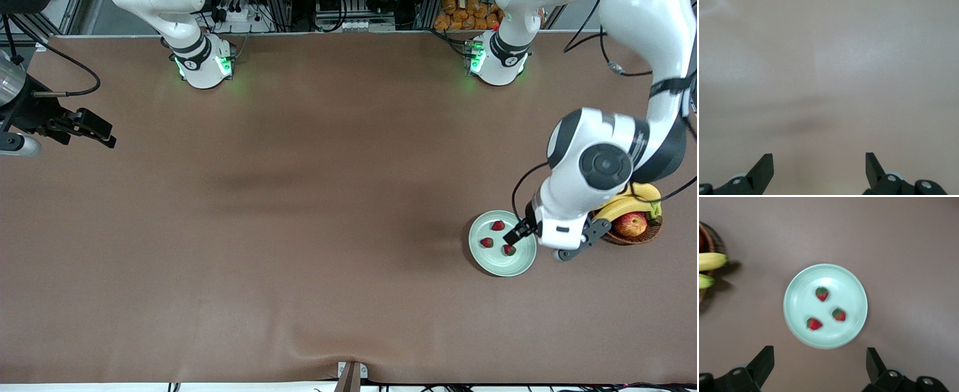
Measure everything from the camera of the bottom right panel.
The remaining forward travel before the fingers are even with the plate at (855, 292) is 0.217 m.
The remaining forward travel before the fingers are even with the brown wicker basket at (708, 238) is 0.229 m.
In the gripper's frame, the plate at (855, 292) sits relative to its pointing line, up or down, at 0.052 m up.
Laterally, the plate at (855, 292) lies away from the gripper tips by 0.070 m to the right.
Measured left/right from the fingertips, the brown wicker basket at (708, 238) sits 0.284 m to the left.
